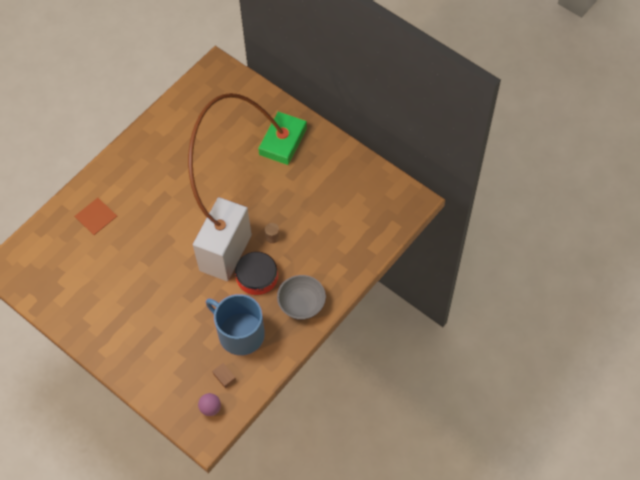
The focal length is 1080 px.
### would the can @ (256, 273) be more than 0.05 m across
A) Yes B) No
A) Yes

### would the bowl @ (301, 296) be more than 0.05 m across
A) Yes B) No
A) Yes

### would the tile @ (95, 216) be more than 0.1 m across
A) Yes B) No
B) No

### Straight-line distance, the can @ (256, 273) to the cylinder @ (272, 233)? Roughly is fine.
0.1 m

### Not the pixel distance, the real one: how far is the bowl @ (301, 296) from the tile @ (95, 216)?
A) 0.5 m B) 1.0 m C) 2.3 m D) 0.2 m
A) 0.5 m

